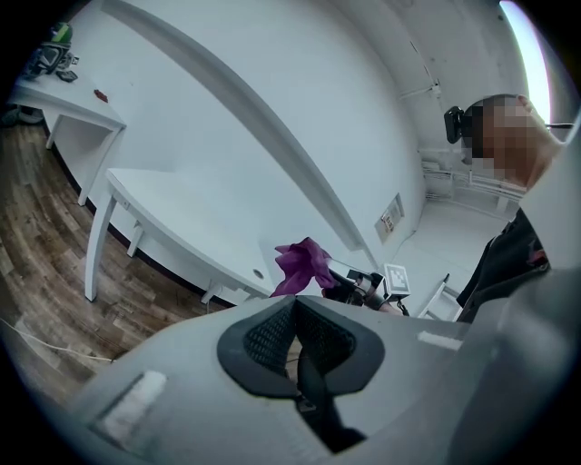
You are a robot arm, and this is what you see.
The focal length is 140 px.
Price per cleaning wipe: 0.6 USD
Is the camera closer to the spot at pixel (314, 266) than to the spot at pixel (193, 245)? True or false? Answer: true
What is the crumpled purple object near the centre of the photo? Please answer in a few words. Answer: A piece of purple fabric
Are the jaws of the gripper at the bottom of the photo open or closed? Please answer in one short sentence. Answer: The gripper appears to be closed, or very nearly so.
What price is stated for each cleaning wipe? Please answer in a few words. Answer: 0.6 USD
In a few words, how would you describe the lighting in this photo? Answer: Bright indoor lighting
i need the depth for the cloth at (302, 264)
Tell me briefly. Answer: The depth is 25.9 cm.
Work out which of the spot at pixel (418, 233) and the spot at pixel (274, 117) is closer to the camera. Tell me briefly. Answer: That's the spot at pixel (274, 117).
